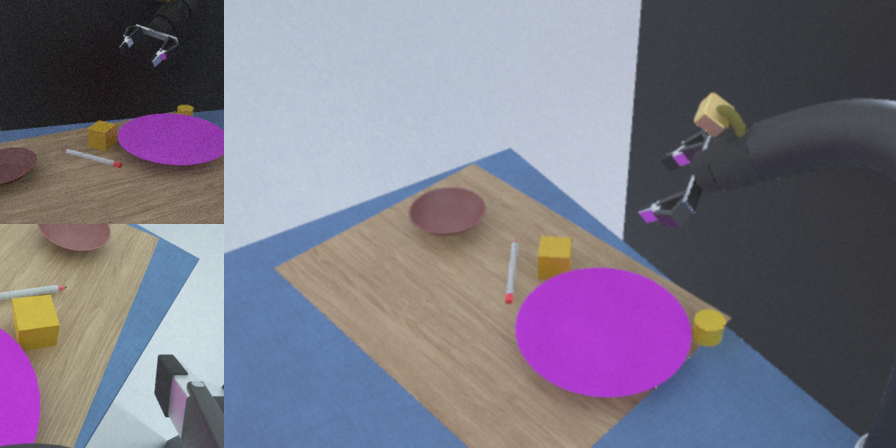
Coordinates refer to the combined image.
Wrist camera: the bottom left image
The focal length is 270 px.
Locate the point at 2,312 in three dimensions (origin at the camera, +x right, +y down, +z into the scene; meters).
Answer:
(-0.149, -0.033, 0.354)

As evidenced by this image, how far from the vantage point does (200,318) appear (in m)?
1.61

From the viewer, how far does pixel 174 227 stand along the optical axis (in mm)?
2087

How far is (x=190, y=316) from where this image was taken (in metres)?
1.60

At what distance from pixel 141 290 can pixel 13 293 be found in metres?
0.20

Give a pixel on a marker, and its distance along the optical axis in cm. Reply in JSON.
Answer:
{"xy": [11, 295], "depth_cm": 36.1}

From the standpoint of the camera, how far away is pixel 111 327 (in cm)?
39.0

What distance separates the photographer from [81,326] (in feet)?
1.24

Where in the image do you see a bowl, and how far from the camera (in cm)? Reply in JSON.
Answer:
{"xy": [76, 236], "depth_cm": 47.5}

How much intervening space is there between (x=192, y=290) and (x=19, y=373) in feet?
5.24

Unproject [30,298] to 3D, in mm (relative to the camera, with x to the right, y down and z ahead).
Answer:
(-100, -45, 319)

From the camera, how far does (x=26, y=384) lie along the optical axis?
29.1 cm

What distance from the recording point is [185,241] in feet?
6.62

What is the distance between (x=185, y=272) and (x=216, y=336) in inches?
45.96

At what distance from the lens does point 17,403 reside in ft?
0.92

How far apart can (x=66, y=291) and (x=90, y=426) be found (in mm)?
202

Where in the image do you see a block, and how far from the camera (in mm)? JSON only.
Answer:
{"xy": [35, 322], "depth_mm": 304}
